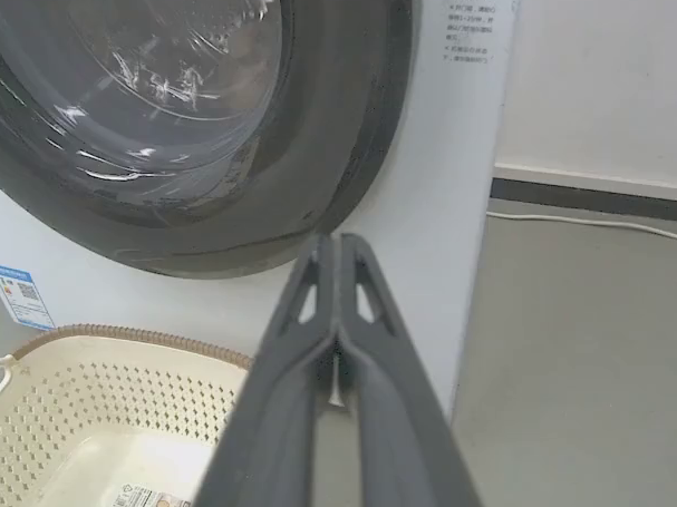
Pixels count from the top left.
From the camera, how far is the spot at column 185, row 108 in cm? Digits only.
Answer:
50.2
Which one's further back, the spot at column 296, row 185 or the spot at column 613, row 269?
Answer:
spot at column 613, row 269
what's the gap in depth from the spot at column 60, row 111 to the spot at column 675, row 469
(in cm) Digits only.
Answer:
9.8
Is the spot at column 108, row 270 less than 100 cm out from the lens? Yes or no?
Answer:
Yes.
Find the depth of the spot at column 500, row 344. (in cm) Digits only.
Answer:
76.2
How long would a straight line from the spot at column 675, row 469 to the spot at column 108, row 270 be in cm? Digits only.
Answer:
67.1
